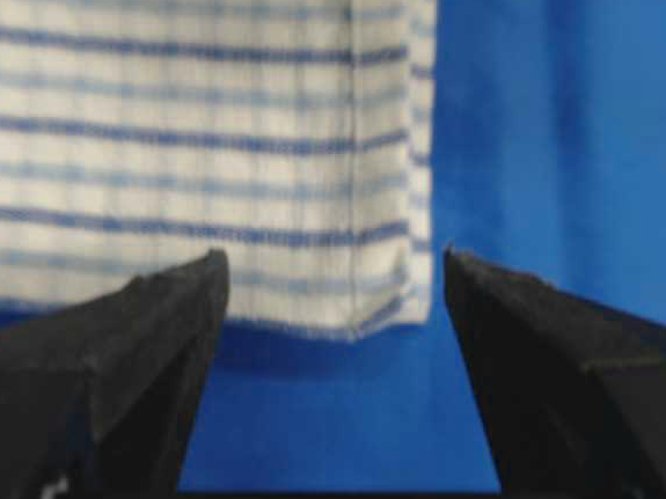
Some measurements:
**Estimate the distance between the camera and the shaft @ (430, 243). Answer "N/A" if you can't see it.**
N/A

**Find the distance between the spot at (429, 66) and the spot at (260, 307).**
about 9.1 centimetres

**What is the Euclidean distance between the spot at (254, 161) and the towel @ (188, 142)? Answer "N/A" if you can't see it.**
about 2.1 centimetres

